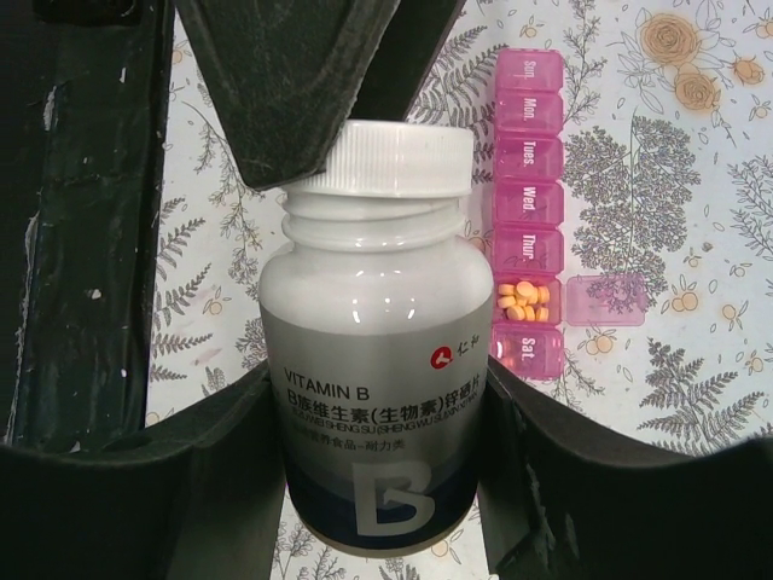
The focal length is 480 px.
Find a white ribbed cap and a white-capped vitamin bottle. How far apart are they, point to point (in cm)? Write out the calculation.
White ribbed cap: pixel (379, 157), depth ≈ 7.7 cm
White-capped vitamin bottle: pixel (377, 308), depth ≈ 8.4 cm
Difference in the image plane ≈ 2.5 cm
Depth difference = 8.4 - 7.7 = 0.7 cm
Straight-line distance = √(difference in the image plane² + depth difference²) = √(2.5² + 0.7²) = 2.6 cm
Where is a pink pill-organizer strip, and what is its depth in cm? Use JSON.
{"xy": [527, 253], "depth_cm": 26.6}
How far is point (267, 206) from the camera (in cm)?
29.5
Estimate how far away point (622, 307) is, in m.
0.280
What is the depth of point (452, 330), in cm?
8.8
